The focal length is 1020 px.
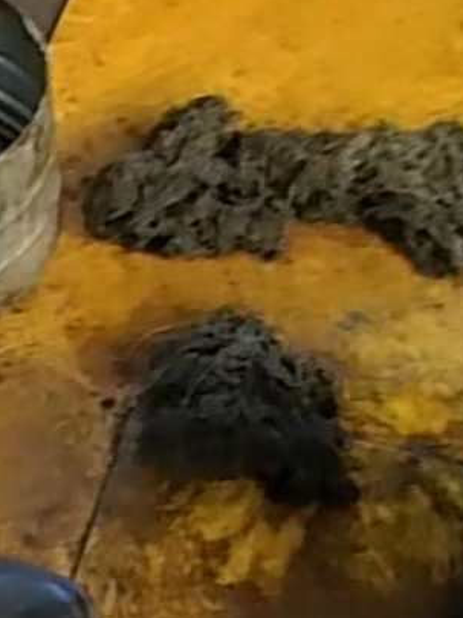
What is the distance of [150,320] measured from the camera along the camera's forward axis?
2.672 feet

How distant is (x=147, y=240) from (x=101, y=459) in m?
0.21

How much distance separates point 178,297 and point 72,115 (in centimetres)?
24.1

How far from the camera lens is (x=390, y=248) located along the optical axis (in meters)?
0.89

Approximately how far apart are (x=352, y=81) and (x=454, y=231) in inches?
8.37

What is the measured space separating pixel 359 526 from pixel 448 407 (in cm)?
13.1

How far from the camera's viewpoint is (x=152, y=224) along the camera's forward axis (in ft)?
2.79

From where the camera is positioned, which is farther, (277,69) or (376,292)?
(277,69)

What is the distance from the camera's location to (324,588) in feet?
2.25

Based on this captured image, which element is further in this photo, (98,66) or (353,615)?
(98,66)

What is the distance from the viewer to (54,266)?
84.6 cm

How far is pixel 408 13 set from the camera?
107.2cm

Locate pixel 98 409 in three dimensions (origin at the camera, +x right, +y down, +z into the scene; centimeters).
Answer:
(-10.1, 7.6, 76.4)

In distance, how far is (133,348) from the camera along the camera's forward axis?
31.20 inches

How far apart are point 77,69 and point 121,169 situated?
0.689 ft

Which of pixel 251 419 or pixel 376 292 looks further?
pixel 376 292

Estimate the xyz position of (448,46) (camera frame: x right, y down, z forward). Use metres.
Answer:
(0.209, -0.253, 1.056)

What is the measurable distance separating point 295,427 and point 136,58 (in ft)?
1.53

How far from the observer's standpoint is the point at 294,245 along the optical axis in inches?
34.69

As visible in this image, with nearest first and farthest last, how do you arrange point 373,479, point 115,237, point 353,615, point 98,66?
point 353,615 < point 373,479 < point 115,237 < point 98,66

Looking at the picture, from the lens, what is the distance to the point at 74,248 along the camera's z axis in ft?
2.81

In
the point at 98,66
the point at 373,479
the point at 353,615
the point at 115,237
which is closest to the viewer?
the point at 353,615

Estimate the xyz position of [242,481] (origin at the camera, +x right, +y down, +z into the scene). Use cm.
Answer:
(0.8, 12.3, 72.5)
